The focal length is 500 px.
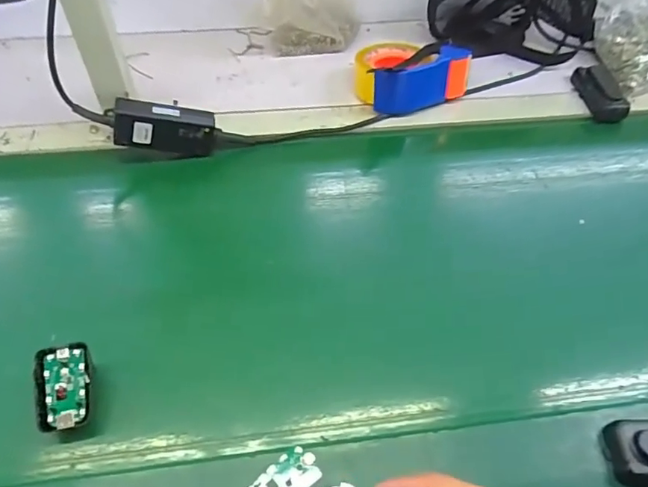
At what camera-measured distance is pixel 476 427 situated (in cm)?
42.3

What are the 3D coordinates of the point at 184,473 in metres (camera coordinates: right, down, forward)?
(-0.112, 0.184, 0.398)

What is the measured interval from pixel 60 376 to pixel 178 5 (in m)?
0.665

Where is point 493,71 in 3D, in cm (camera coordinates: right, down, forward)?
(26.4, -26.7, 77.5)

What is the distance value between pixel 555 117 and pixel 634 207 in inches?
6.72

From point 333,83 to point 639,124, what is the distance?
0.450 meters

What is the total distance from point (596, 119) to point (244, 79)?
0.513 m

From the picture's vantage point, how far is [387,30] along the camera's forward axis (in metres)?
0.860

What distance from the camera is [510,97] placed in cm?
73.1

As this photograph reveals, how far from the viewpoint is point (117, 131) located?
594 millimetres

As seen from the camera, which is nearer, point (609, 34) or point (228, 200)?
point (228, 200)

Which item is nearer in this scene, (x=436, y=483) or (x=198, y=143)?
(x=436, y=483)

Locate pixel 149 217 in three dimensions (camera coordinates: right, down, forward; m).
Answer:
(-0.229, -0.034, 0.655)

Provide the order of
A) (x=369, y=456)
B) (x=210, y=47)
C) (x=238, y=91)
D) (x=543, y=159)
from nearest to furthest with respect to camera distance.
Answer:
(x=369, y=456) < (x=543, y=159) < (x=238, y=91) < (x=210, y=47)

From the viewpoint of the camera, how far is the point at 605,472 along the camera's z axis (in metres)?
0.414

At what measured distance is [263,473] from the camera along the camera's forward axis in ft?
1.314

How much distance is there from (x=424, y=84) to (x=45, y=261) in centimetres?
53.6

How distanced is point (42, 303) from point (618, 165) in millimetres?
753

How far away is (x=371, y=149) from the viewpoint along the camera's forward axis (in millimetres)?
718

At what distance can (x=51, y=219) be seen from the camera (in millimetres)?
612

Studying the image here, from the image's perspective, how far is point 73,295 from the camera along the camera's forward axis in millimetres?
619

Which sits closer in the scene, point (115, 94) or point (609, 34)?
point (115, 94)

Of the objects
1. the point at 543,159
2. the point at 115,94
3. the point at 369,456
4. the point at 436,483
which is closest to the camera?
the point at 436,483
